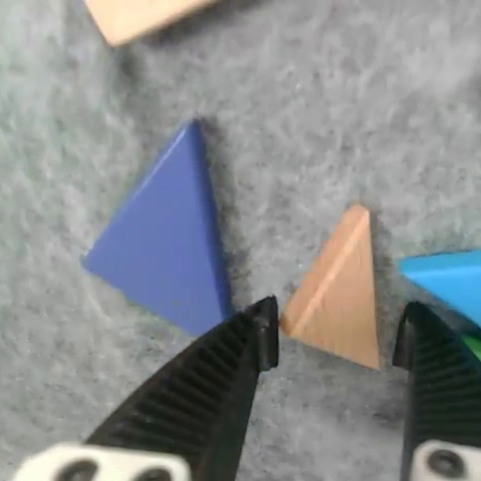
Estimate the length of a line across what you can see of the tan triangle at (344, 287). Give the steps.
Actual size ≈ 2.0 cm
Opposite edges: (296, 291), (375, 285)
Size in the image = √((375 − 296)² + (291 − 285)²) = 79 px
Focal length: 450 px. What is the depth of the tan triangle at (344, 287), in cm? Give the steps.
Depth = focal length × actual size ÷ size in the image = 450 × 2.0 ÷ 79 = 11.4 cm
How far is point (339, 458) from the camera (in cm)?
14.7
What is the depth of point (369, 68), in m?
0.090
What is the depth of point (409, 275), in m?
0.104
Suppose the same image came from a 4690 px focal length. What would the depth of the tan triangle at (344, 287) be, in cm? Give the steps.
Depth = focal length × actual size ÷ size in the image = 4690 × 2.0 ÷ 79 = 118.7 cm
